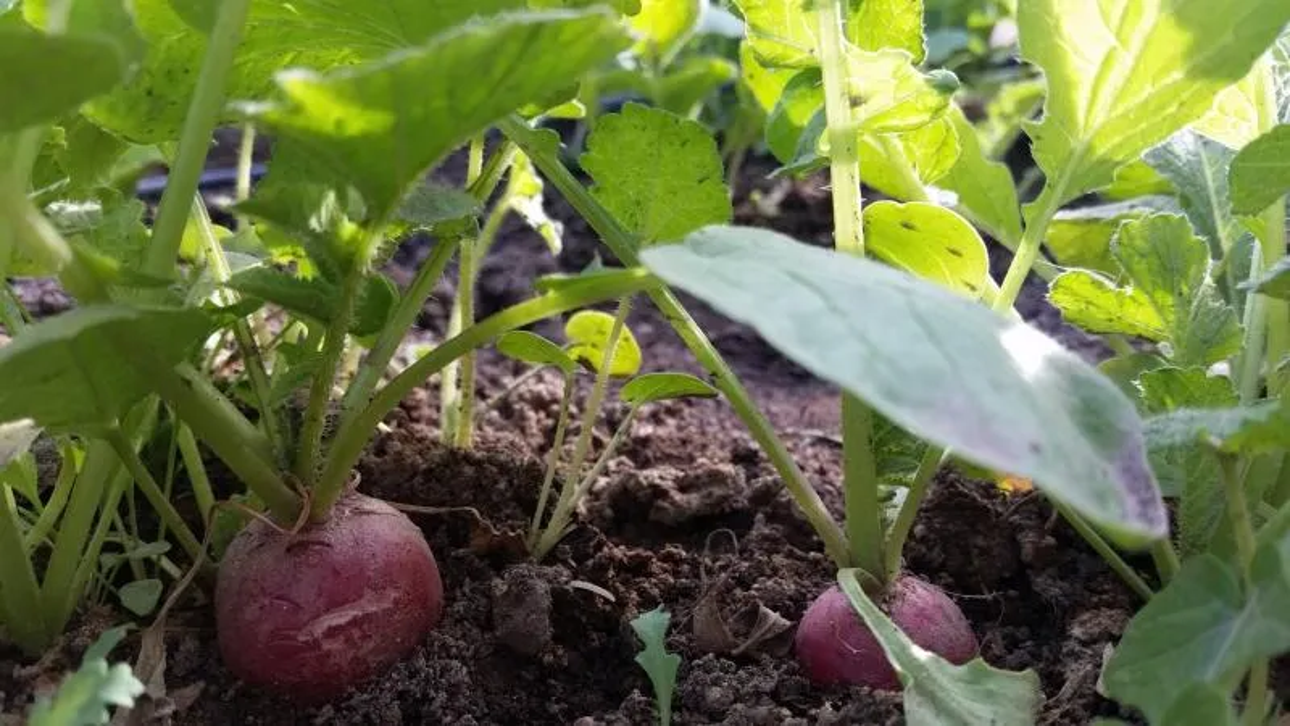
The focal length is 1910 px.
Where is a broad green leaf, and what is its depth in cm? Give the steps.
Location: (932, 368)
Endpoints: (657, 247), (1160, 504)
Size in pixels = √((1160 - 657)² + (504 - 247)²) = 565 px
Physical size ≈ 6.2 cm
Distance from the camera = focal length × physical size / size in pixels = 1910 × 6.2 / 565 = 21.0 cm
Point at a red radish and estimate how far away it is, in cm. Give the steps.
Location: (326, 599)
Endpoints: (220, 642), (432, 557)
Size in pixels = √((432 - 220)² + (642 - 557)²) = 228 px
Physical size ≈ 3.3 cm
Distance from the camera = focal length × physical size / size in pixels = 1910 × 3.3 / 228 = 27.6 cm
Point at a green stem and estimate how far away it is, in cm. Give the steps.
Location: (686, 333)
Endpoints: (515, 116), (847, 559)
Size in pixels = √((847 - 515)² + (559 - 116)²) = 554 px
Physical size ≈ 8.2 cm
Distance from the camera = focal length × physical size / size in pixels = 1910 × 8.2 / 554 = 28.3 cm
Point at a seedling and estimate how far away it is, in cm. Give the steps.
Location: (607, 363)
Endpoints: (542, 557), (623, 305)
Size in pixels = √((623 - 542)² + (557 - 305)²) = 265 px
Physical size ≈ 4.4 cm
Distance from the camera = focal length × physical size / size in pixels = 1910 × 4.4 / 265 = 31.7 cm
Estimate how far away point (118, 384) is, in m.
0.25
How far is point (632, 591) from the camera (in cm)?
30.7
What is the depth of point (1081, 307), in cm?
28.7
